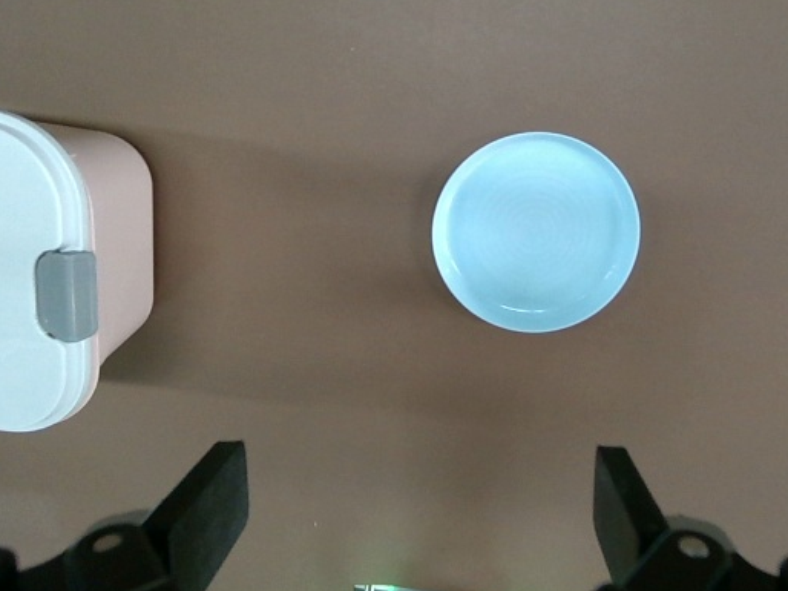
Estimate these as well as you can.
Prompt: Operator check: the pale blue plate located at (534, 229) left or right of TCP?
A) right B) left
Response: A

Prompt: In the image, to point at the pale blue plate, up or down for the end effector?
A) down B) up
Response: B

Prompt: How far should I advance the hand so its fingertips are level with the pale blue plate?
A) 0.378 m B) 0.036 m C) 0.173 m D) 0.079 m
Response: A

